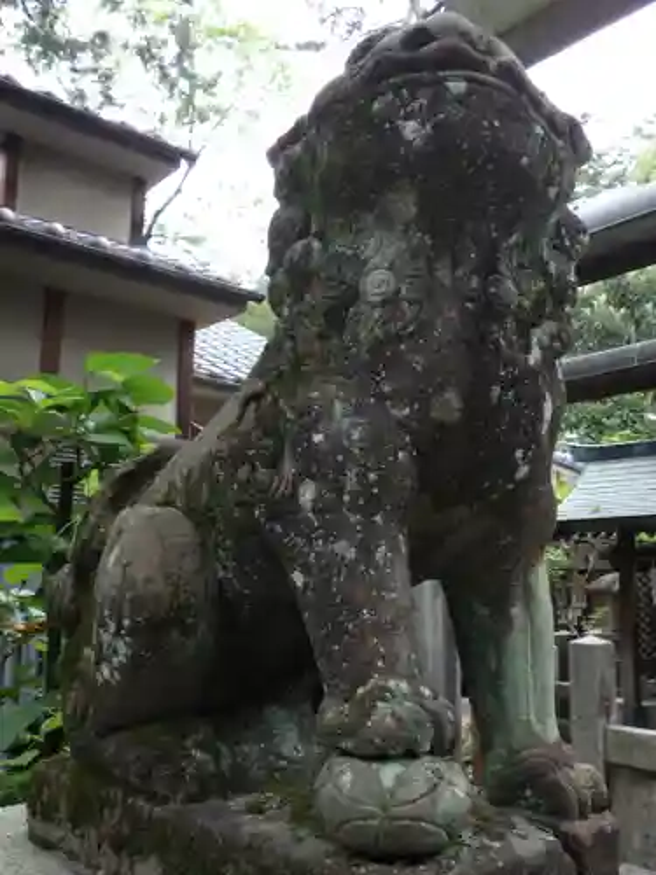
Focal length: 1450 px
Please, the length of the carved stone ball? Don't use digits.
twenty-one centimetres
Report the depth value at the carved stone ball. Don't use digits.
one hundred ninety-six centimetres
